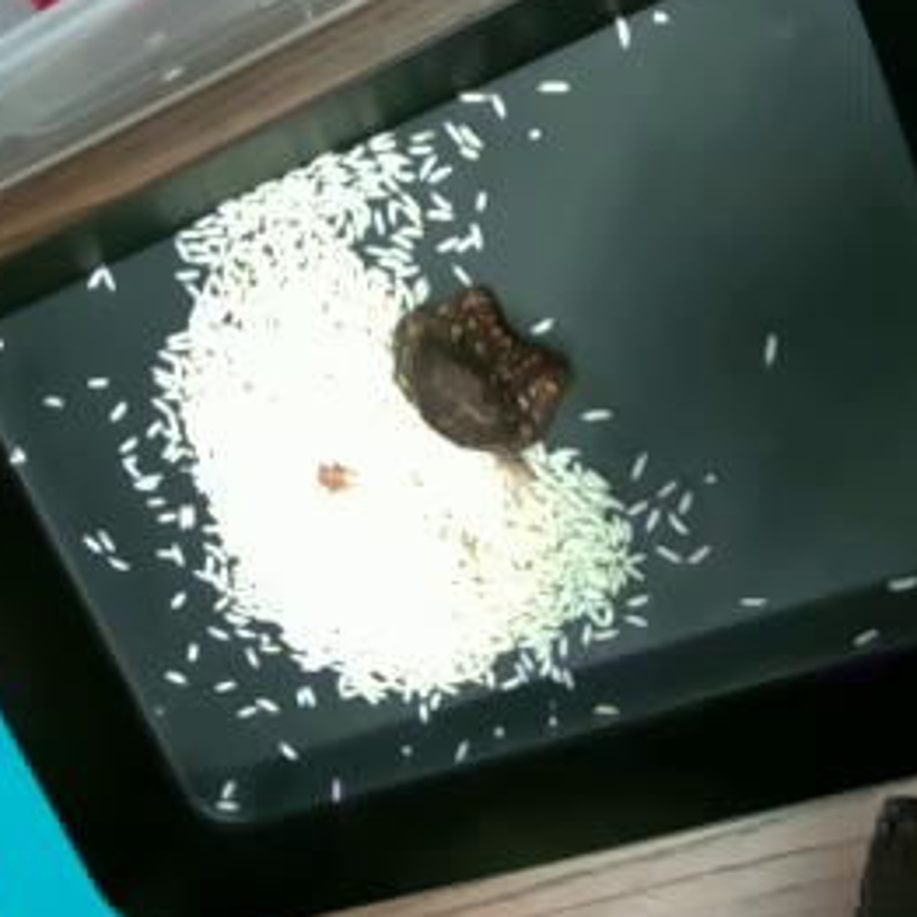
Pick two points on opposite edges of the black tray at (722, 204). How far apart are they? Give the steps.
Physical size ≈ 19.1 cm
Edge pixels: (357, 83), (610, 844)
Apparent size = √((610 - 357)² + (844 - 83)²) = 802 px
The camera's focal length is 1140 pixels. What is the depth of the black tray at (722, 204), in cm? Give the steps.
Depth = focal length · physical size / apparent size = 1140 · 19.1 / 802 = 27.1 cm
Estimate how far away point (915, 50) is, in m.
0.23
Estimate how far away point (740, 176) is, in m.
0.26
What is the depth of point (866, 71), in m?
0.25
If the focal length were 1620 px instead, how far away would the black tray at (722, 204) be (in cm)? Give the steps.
Depth = focal length · physical size / apparent size = 1620 · 19.1 / 802 = 38.6 cm
